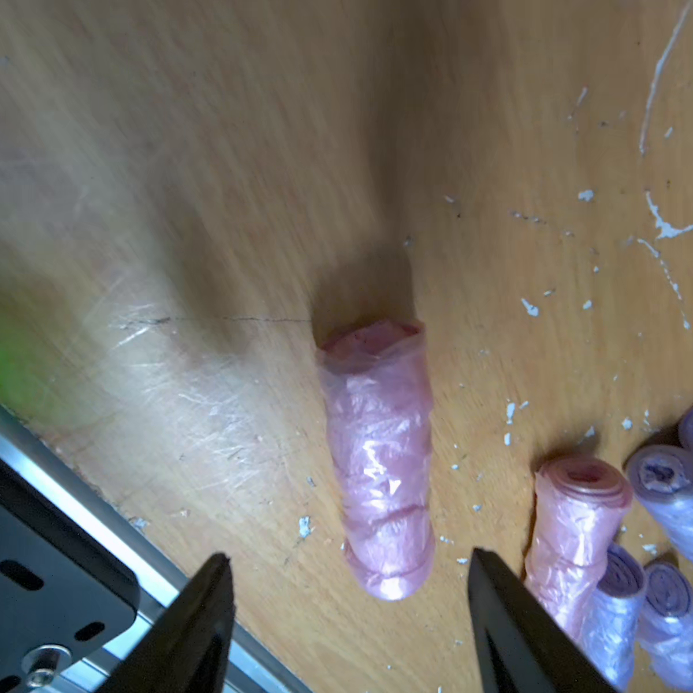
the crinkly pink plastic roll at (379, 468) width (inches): 1.5
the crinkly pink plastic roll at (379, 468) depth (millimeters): 136
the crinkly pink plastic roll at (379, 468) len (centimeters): 10.6
